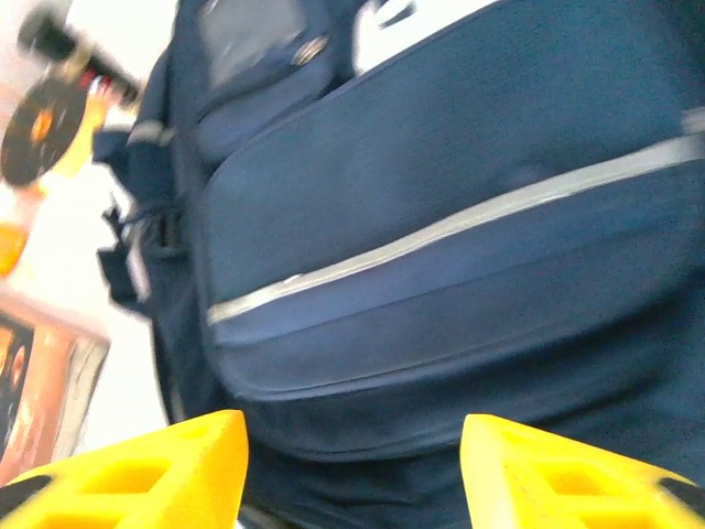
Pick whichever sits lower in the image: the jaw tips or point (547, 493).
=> point (547, 493)
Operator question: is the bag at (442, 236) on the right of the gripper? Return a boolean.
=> true
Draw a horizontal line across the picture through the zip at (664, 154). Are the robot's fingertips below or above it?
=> below
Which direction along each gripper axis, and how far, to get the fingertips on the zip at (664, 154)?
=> right by 0.113 metres, up by 0.044 metres, forward by 0.092 metres
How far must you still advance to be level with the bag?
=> 0.109 metres
